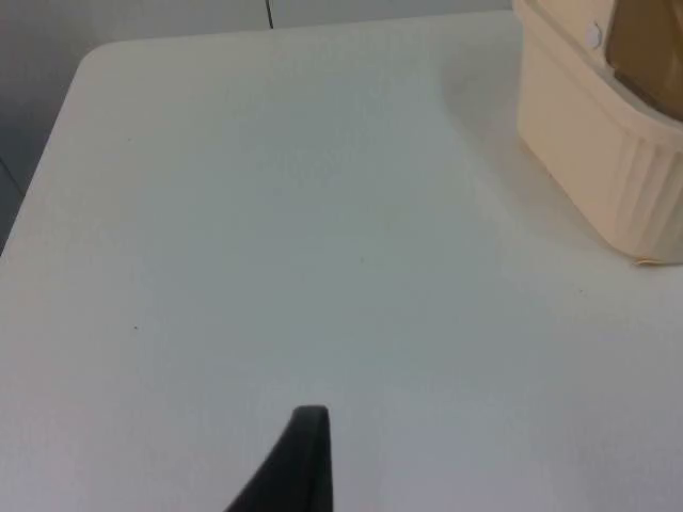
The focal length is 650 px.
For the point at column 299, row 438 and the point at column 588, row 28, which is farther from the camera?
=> point at column 588, row 28
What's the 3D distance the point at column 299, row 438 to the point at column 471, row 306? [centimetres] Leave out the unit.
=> 38.9
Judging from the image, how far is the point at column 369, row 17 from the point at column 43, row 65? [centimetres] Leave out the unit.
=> 39.0
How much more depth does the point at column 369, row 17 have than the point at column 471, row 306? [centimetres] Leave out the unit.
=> 27.2
